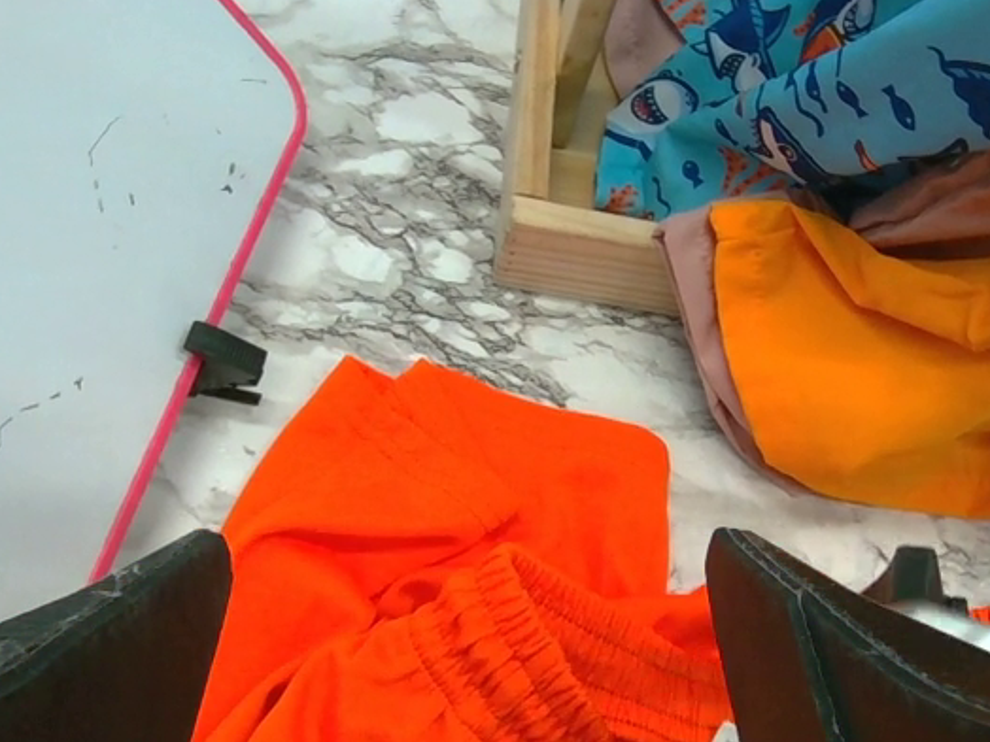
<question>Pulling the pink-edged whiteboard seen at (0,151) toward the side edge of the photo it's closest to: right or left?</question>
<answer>left</answer>
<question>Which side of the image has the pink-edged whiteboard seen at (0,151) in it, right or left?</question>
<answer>left</answer>
